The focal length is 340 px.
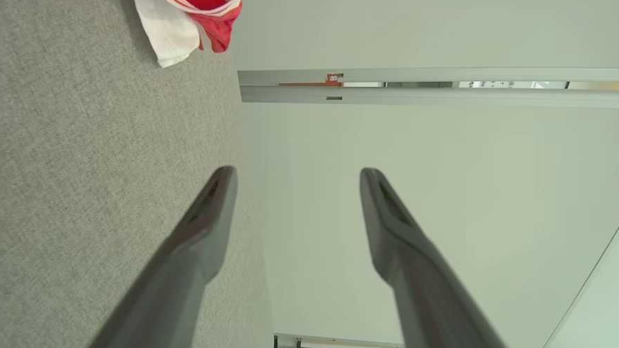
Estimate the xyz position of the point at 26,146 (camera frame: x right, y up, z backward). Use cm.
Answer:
(-11.7, 1.1, -13.1)

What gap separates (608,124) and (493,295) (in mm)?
587

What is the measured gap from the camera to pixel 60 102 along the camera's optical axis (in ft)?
0.474

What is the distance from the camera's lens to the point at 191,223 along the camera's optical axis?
0.266ft

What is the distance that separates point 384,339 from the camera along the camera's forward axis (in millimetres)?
1282

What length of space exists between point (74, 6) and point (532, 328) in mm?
1411

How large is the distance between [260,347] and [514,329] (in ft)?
3.166

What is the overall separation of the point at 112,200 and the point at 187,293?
0.464 ft

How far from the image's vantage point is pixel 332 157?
2.770 ft

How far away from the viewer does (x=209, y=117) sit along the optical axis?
0.307 meters

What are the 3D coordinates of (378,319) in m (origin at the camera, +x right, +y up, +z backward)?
(0.237, -0.500, -1.212)

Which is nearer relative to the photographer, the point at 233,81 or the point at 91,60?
the point at 91,60

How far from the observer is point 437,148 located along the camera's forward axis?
805 millimetres

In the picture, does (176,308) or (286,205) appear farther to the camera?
(286,205)

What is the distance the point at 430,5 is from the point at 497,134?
0.325 meters

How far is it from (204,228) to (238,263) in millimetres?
353

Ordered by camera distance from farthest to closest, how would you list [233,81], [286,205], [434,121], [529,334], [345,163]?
[529,334] > [286,205] > [345,163] > [434,121] > [233,81]

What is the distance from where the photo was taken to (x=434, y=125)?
77.5 cm

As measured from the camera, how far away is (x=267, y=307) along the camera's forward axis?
654 mm

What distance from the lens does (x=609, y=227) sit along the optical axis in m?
0.877

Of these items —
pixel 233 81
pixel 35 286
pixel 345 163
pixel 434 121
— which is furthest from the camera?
pixel 345 163

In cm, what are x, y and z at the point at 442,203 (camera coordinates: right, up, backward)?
(33.7, -7.3, -89.3)

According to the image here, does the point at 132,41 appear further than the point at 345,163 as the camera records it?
No
